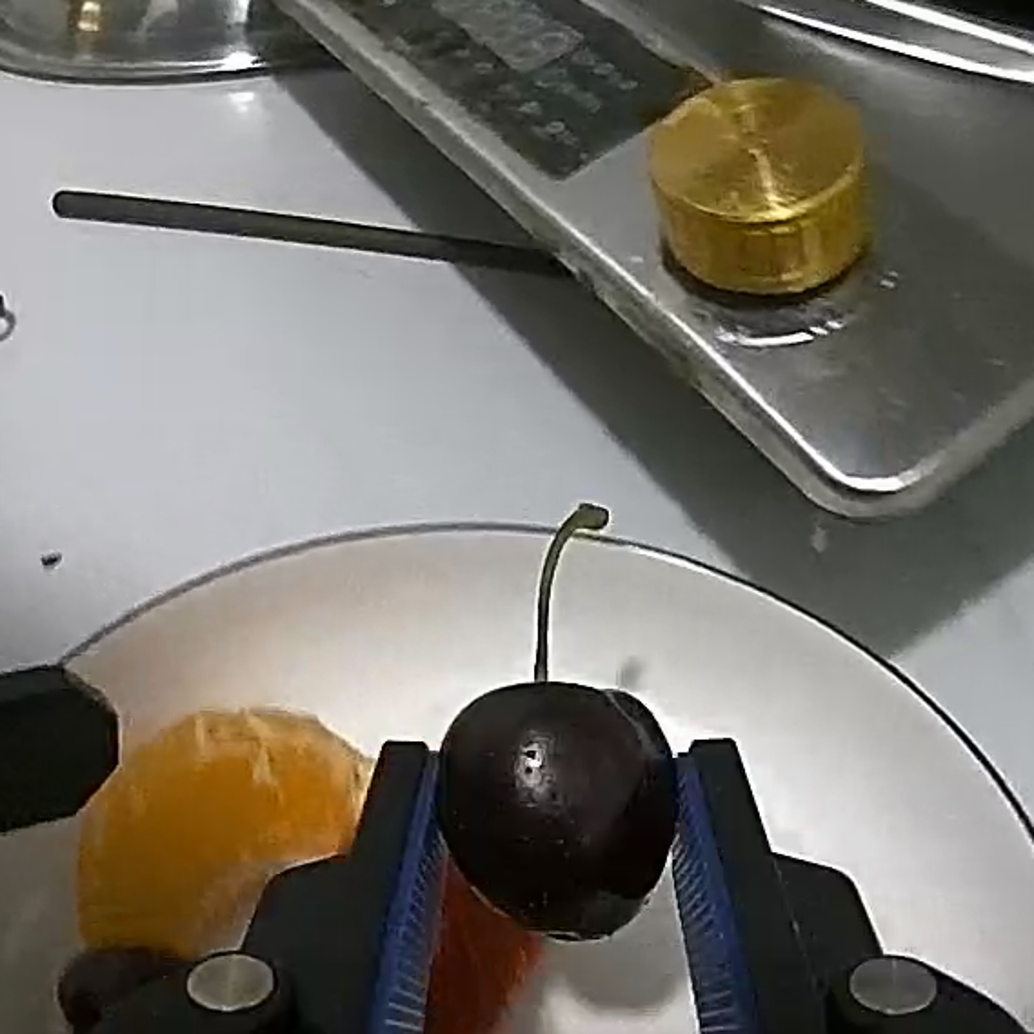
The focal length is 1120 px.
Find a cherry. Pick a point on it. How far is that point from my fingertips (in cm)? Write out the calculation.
Where the fingertips would meet: pixel (563, 787), depth ≈ 12.9 cm
Cherry: pixel (553, 807), depth ≈ 10.8 cm
Forward = object depth - fingertip depth = 10.8 - 12.9 = -2.1 cm
Right of the fingertips ≈ -0.1 cm
Down from the fingertips ≈ -0.4 cm
Straight-line distance = √(forward² + right² + down²) = √((-2.1)² + (-0.1)² + (-0.4)²) = 2.1 cm
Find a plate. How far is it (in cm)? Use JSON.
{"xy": [953, 744], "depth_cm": 16.9}
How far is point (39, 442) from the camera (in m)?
0.259
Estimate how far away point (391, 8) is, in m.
0.283
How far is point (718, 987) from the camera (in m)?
0.087
